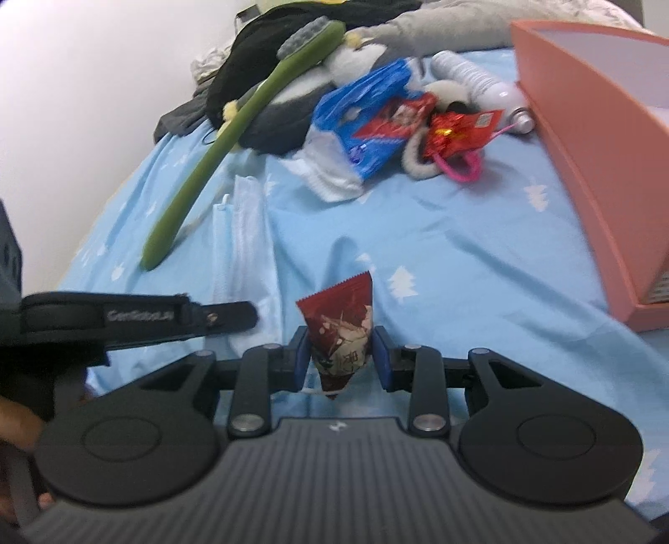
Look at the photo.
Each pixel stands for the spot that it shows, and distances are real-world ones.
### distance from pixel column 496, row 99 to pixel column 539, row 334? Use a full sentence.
The distance of pixel column 496, row 99 from pixel column 539, row 334 is about 10.1 in.

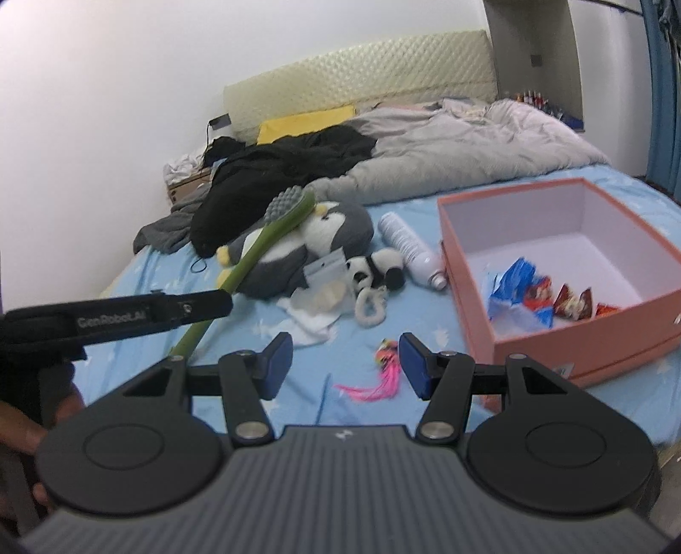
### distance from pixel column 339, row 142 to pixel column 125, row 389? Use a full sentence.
The distance of pixel column 339, row 142 from pixel column 125, row 389 is about 43.7 in.

